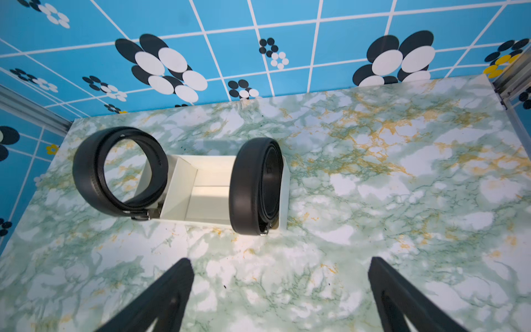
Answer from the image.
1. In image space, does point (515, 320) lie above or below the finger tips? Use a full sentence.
In the photo, point (515, 320) is below the finger tips.
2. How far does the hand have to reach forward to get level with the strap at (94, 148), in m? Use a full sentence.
Depth-wise, along the approach, the strap at (94, 148) lies in front of the fingers by 0.173 metres.
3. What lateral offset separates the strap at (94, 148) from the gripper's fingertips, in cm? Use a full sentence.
Taken left-right from the claw, the strap at (94, 148) is located 25.2 centimetres left.
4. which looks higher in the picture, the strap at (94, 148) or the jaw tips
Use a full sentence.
In the picture, the strap at (94, 148) appears higher than the jaw tips.
